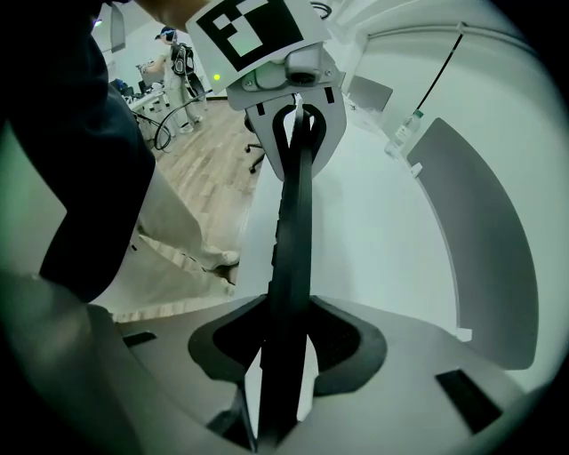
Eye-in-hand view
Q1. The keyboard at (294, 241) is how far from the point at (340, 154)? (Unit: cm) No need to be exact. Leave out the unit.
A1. 41

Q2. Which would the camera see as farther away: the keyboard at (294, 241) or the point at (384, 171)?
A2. point at (384, 171)

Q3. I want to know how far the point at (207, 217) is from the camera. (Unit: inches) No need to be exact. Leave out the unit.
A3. 44

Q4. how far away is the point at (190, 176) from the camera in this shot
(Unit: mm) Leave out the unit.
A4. 1269

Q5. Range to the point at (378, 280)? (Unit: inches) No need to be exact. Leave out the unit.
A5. 8

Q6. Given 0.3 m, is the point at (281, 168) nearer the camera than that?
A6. Yes.

